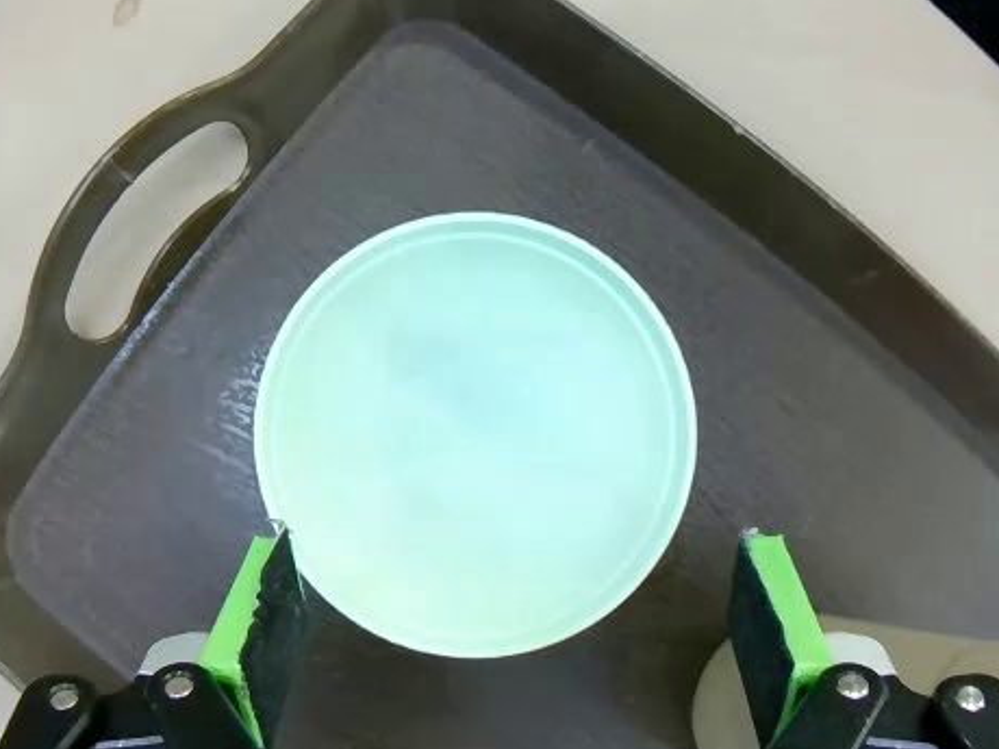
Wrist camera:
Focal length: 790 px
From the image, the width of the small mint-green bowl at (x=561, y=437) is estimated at 11.2 centimetres.
